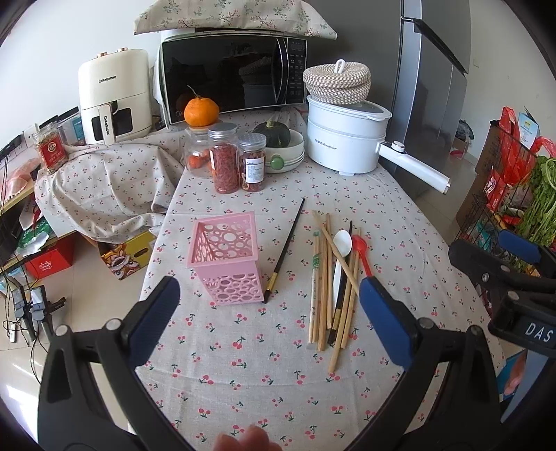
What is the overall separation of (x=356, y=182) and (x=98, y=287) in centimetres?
92.7

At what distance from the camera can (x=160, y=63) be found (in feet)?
1.259

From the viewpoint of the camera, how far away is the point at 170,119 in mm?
488

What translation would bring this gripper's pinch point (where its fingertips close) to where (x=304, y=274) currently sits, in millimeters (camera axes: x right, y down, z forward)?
(54, 52, 185)

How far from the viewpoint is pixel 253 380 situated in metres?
0.196

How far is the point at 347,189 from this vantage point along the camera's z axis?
48.6 cm

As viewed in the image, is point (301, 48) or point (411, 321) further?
point (301, 48)

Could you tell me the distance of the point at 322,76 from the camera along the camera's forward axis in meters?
0.378

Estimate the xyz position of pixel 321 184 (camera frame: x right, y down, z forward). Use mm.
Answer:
(128, -81, 500)

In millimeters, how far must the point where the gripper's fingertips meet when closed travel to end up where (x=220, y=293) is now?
146

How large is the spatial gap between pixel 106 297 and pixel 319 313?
0.719 meters

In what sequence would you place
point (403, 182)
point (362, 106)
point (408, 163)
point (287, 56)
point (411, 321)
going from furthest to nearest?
point (403, 182), point (287, 56), point (362, 106), point (408, 163), point (411, 321)

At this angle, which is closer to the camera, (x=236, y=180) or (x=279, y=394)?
(x=279, y=394)

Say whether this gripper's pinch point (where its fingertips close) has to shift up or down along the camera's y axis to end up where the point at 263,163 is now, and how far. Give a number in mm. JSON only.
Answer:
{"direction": "up", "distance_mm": 148}

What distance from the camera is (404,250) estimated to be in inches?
13.54

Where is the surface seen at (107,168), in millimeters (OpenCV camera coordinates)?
(-449, -139, 462)

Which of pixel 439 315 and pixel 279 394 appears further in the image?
pixel 439 315

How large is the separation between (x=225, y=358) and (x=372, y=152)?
0.532 meters

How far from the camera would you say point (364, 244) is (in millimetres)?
346

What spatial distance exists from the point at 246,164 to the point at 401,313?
1.302 feet

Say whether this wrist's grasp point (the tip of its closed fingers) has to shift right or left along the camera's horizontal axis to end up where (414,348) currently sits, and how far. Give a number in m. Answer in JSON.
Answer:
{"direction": "right", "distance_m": 0.055}

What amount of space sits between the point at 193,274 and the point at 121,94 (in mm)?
524

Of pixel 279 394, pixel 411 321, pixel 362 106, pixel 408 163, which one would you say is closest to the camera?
pixel 411 321

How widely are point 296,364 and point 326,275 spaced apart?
0.142 metres

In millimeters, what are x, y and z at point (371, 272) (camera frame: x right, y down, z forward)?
(169, 89, 314)

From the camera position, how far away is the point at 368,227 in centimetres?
39.3

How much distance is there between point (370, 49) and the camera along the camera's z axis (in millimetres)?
479
